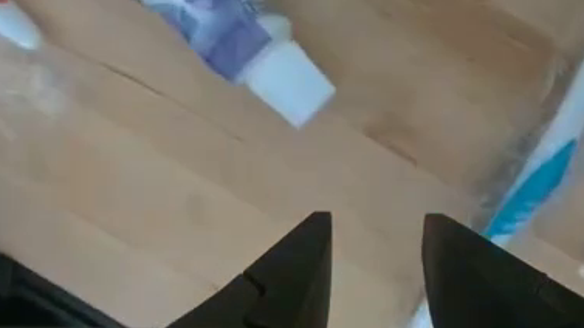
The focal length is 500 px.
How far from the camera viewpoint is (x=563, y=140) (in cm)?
11.5

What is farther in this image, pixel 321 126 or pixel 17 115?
pixel 17 115

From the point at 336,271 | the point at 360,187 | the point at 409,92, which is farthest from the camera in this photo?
the point at 336,271

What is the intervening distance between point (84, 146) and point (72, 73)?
0.093 ft

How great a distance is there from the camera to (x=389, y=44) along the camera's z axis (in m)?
0.13

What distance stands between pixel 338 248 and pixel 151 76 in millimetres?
83

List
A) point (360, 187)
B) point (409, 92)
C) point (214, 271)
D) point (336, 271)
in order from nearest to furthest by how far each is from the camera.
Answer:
1. point (409, 92)
2. point (360, 187)
3. point (336, 271)
4. point (214, 271)

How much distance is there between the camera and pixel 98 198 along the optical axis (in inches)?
7.92

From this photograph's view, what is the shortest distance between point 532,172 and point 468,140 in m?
0.02

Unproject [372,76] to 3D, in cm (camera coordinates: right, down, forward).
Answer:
(2.2, -2.4, 13.7)

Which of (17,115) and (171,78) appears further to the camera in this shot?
(17,115)

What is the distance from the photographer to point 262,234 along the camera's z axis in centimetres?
18.0

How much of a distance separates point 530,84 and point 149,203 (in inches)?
5.41

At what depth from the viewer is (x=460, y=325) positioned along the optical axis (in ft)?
0.27

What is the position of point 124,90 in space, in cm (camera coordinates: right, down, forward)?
(-5.4, -2.4, 17.0)

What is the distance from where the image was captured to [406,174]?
148 millimetres

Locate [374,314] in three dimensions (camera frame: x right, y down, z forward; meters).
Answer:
(0.030, 0.054, 0.182)

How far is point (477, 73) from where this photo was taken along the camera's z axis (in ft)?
0.41

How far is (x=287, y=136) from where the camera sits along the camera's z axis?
0.514 feet

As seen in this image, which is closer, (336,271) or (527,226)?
(527,226)

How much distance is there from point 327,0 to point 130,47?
6.7cm

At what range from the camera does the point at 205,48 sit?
0.12 m

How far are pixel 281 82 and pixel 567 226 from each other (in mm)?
91
